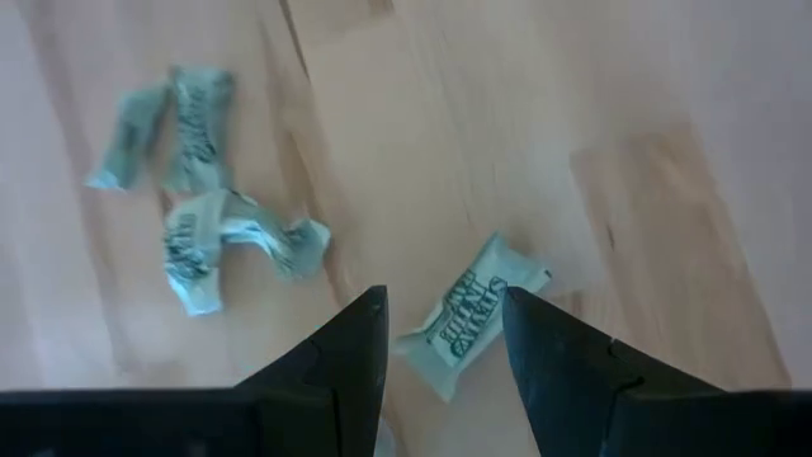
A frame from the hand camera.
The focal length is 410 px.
<question>State whether the single Stevia sachet appears left or right of the gripper.</question>
<answer>Right</answer>
<question>How much more must the gripper move forward for its fingers to be level with the single Stevia sachet?</question>
<answer>1.4 inches</answer>
<question>In the end effector frame, what up/down move lines me up with the single Stevia sachet?</question>
<answer>Down 1.0 inches</answer>
